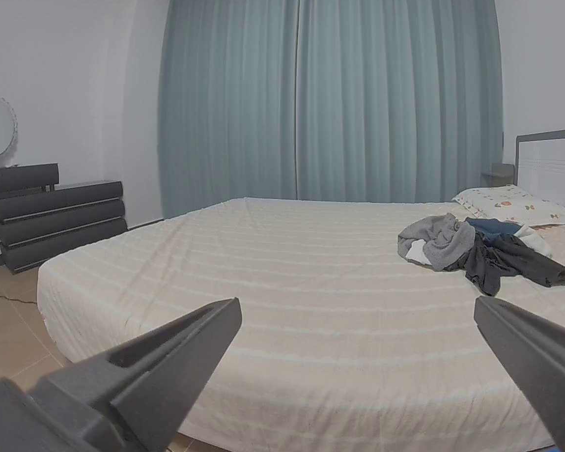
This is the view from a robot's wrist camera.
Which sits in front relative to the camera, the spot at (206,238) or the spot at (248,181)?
The spot at (206,238)
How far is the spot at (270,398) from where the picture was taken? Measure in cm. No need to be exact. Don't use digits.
Thirty-nine centimetres
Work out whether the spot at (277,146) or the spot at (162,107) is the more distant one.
The spot at (162,107)
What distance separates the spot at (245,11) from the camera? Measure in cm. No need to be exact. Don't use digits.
One hundred ninety-three centimetres
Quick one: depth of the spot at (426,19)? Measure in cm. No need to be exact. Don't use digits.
One hundred thirty-four centimetres
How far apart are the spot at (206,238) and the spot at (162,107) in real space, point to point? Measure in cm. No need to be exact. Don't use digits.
Two hundred twenty-four centimetres
